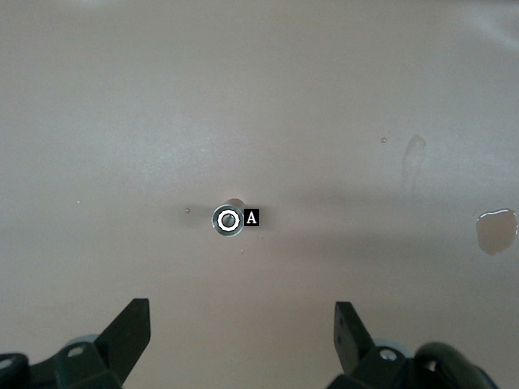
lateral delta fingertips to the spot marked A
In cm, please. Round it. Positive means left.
4
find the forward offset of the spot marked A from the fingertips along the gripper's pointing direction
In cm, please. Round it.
32
